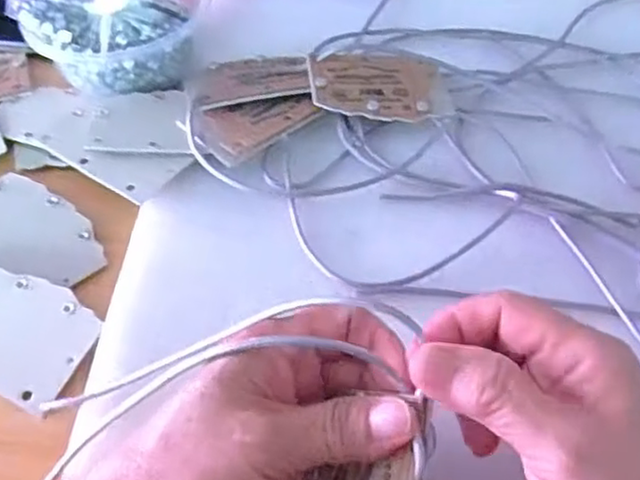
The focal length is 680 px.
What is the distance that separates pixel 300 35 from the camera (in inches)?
18.09

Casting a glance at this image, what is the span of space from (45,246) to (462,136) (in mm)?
242

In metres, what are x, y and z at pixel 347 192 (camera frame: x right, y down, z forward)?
(0.016, -0.027, 0.377)

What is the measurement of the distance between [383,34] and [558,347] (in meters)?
0.283

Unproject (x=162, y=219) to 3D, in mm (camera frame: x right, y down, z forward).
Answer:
(-84, -11, 364)

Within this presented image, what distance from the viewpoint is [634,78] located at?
0.425 metres

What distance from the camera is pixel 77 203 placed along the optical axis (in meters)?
0.384

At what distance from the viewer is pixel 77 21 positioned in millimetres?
405

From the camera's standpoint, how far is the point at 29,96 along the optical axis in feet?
1.426

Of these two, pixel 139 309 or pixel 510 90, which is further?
pixel 510 90

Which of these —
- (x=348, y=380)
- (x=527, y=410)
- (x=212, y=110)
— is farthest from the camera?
(x=212, y=110)

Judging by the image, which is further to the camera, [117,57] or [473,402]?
[117,57]

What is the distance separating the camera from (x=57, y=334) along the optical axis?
333mm

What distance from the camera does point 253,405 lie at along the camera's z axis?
23.6 centimetres

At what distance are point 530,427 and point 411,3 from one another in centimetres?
34.6

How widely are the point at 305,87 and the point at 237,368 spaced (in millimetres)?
218

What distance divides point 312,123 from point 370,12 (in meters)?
0.118

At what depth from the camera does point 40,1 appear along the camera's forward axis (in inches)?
15.92

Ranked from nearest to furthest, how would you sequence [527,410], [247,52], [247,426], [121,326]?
[527,410], [247,426], [121,326], [247,52]

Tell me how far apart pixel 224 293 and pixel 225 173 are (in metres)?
0.075

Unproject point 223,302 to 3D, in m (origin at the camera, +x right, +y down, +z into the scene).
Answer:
(-0.047, 0.031, 0.336)

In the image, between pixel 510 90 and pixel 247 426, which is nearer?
pixel 247 426

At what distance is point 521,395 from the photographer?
0.696 feet
